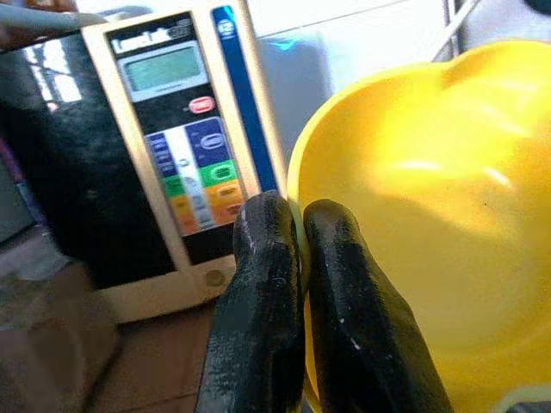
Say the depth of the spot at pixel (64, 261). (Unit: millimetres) 289mm from the camera.
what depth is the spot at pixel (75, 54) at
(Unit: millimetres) 284mm, roughly.
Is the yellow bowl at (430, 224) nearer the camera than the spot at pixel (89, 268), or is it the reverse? The yellow bowl at (430, 224) is closer.
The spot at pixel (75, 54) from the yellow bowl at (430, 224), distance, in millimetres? Around 301mm.
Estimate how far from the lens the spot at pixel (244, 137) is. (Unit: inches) The depth is 13in.
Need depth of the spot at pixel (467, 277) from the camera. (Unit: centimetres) 14cm.
